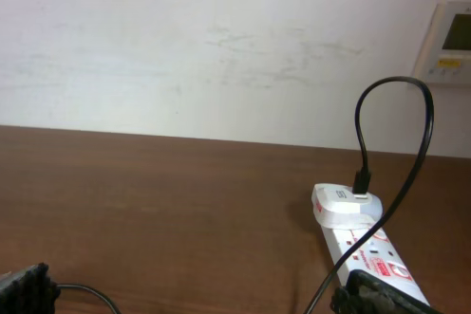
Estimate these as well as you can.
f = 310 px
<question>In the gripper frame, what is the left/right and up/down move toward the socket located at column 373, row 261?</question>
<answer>It's 174 millimeters right and 140 millimeters down.</answer>
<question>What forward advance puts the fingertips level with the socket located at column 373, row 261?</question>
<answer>172 millimeters from the fingertips.</answer>
